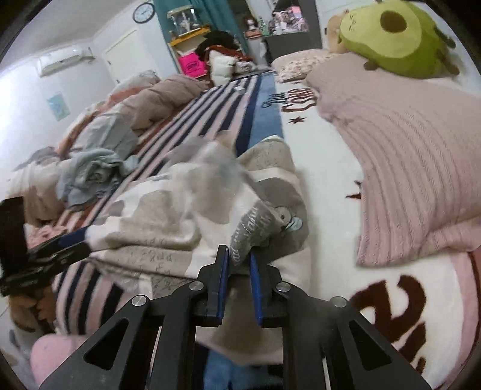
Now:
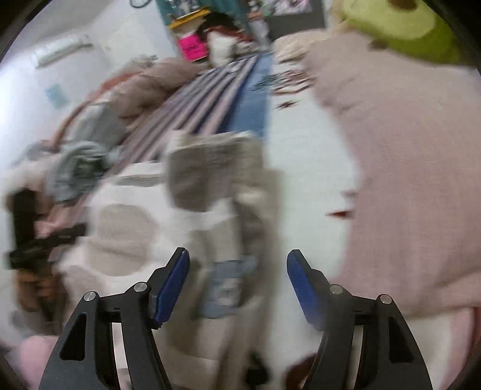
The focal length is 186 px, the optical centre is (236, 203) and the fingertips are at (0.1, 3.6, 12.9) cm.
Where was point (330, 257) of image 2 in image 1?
[353, 225]
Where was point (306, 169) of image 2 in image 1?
[323, 169]
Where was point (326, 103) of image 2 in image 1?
[331, 118]
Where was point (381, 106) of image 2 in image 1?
[377, 119]
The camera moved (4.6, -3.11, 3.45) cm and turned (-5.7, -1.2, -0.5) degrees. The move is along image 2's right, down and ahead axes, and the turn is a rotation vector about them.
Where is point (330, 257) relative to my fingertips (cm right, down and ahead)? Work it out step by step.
Same point in image 1: (353, 225)
Lens distortion: too large to triangulate
Depth ≈ 11.5 cm
Right of the camera ≈ 6.6 cm
Down from the camera ≈ 3.8 cm
From the fingertips = (right, down, depth) − fingertips = (6.6, 3.8, 11.5) − (0.1, 3.6, 12.9) = (6.5, 0.2, -1.4) cm
If I closed now, would that point be between the fingertips? no
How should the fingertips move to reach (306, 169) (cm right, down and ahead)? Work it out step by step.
Same point in image 1: (323, 169)
Lens distortion: too large to triangulate
Depth ≈ 17.5 cm
Right of the camera ≈ 7.1 cm
Down from the camera ≈ -3.4 cm
From the fingertips = (right, down, depth) − fingertips = (7.1, -3.4, 17.5) − (0.1, 3.6, 12.9) = (7.0, -7.0, 4.6) cm
If I closed now, would that point be between the fingertips? no
